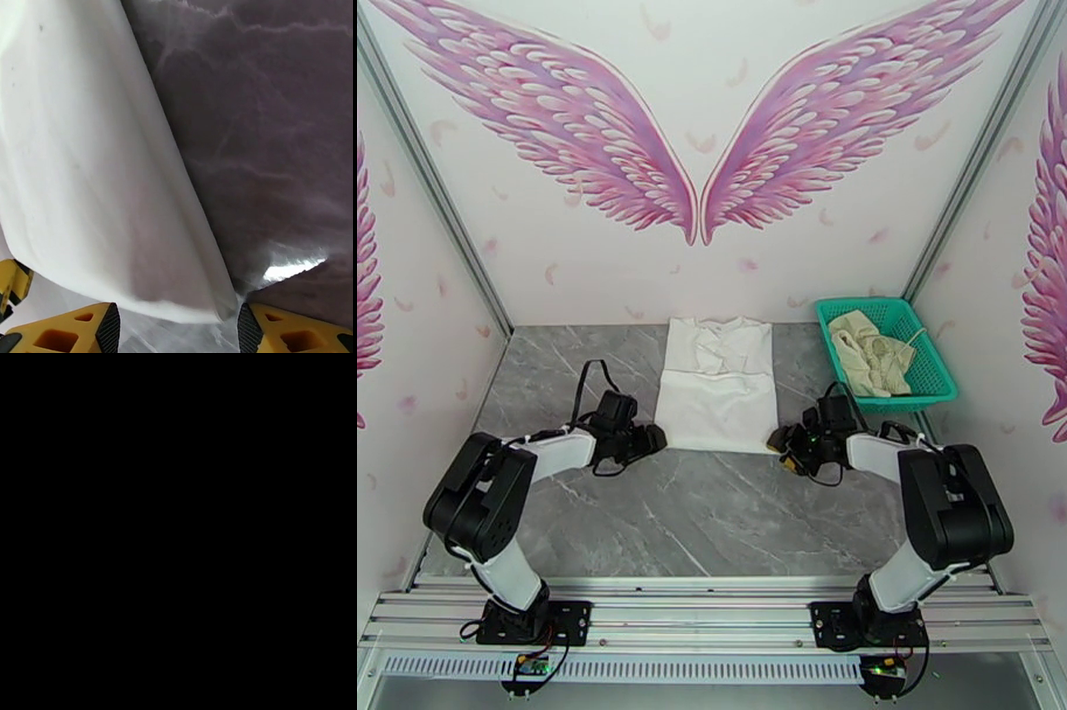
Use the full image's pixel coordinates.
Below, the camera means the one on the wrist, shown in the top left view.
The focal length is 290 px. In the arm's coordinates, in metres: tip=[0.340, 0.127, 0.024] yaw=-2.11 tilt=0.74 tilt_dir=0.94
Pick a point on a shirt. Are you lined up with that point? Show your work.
Shirt: at (79, 152)
Where the gripper would land if lowered vertically: (184, 316)
Gap right in the image ≈ -0.037 m
Gap up in the image ≈ 0.051 m
Image right, in the arm's axes = (cos(yaw), sin(yaw)) = (cos(-2.11), sin(-2.11)) = (-0.513, -0.858)
Image up, in the arm's axes = (-sin(yaw), cos(yaw)) = (0.858, -0.513)
Move = gap right · image right + gap up · image up = -0.037 · (-0.513, -0.858) + 0.051 · (0.858, -0.513) = (0.063, 0.006) m
Target = tip + move = (0.340, 0.127) + (0.063, 0.006) = (0.403, 0.133) m
Distance to move = √(0.063² + 0.006²) = 0.063 m
Lined up (within 0.02 m)? 0.063 ≥ 0.02, so no
